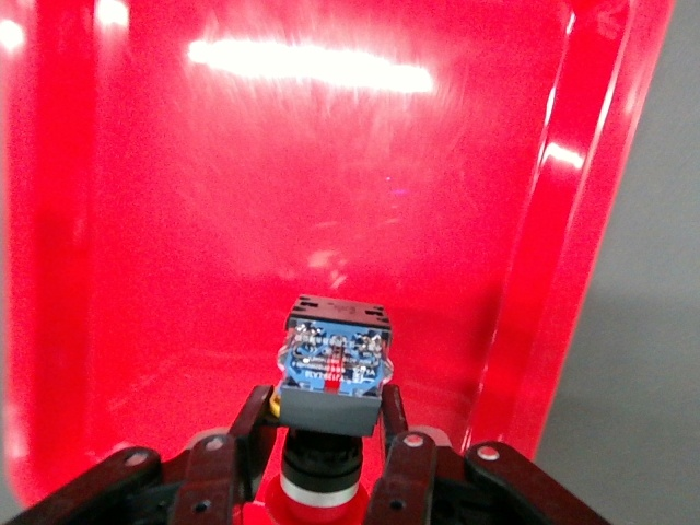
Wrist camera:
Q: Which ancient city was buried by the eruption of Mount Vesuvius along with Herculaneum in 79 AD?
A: Pompeii was buried by that eruption of Mount Vesuvius.
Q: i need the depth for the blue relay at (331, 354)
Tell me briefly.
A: 14 cm.
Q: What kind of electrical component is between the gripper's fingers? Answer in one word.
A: Relay
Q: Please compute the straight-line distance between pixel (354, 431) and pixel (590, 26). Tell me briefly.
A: Close to 18 cm.
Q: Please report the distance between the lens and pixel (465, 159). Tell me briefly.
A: It's about 19 cm away.
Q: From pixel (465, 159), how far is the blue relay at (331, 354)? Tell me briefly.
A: It's about 11 cm.
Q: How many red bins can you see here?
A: There is one red bin.
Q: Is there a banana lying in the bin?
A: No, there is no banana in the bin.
